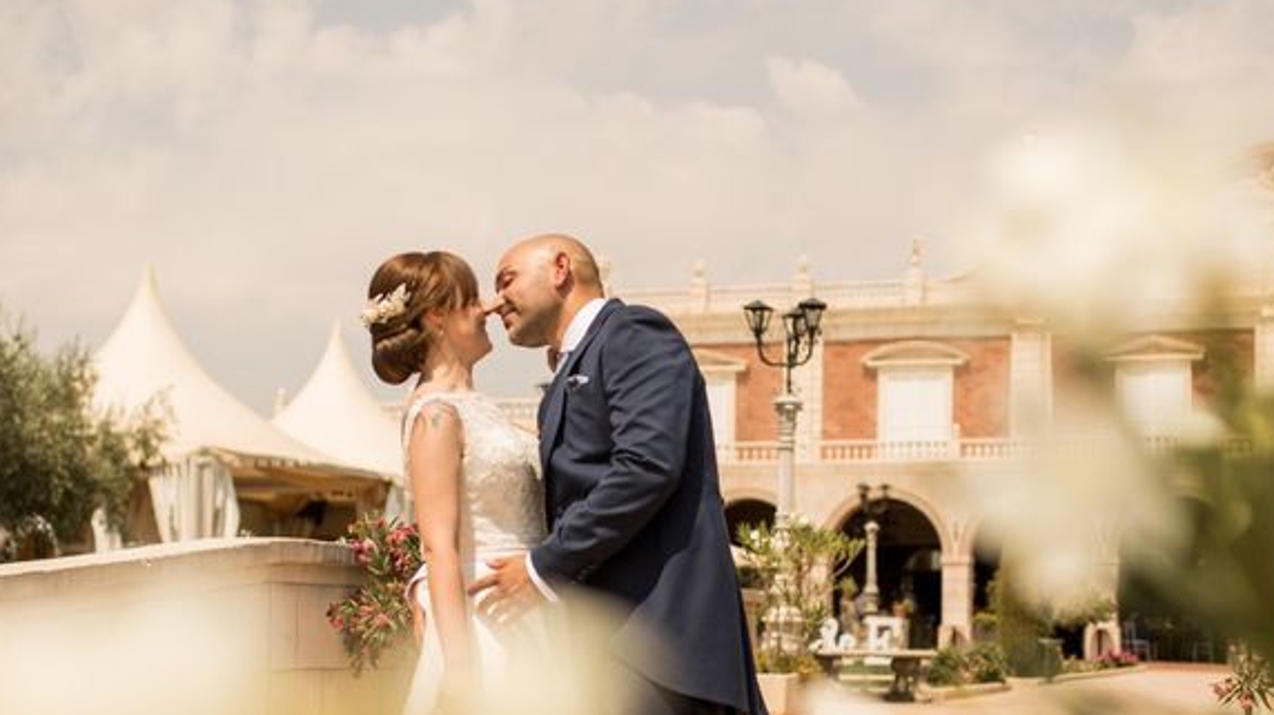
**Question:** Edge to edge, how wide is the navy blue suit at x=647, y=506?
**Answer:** 43 centimetres

